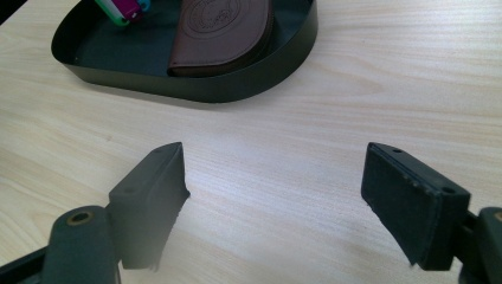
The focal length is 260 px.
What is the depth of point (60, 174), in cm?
22.0
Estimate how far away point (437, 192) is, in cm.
6.4
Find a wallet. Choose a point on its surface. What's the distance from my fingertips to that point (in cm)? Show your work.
Where the fingertips would meet: pixel (270, 156), depth ≈ 11.2 cm
Wallet: pixel (221, 31), depth ≈ 20.4 cm
Forward = object depth − fingertip depth = 20.4 − 11.2 = 9.2 cm
Right of the fingertips ≈ -3.2 cm
Down from the fingertips ≈ -9.4 cm
Total distance = √(forward² + right² + down²) = √(9.2² + (-3.2)² + (-9.4)²) = 13.5 cm
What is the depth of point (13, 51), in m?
0.370
